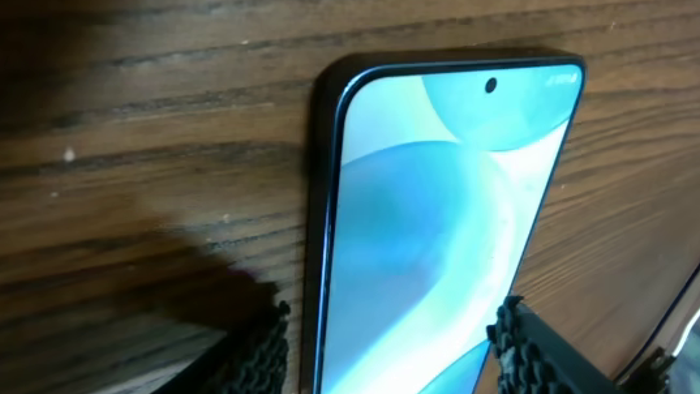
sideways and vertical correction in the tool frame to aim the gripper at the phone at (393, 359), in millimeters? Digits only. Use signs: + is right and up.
(6, -27)
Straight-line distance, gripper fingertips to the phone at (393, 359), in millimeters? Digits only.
31
